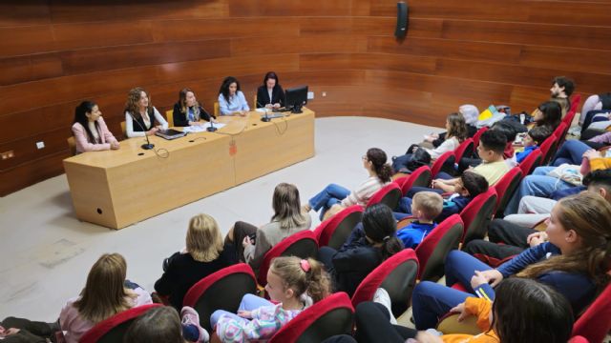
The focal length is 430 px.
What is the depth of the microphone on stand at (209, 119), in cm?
515.6
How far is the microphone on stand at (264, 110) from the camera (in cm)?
561.3
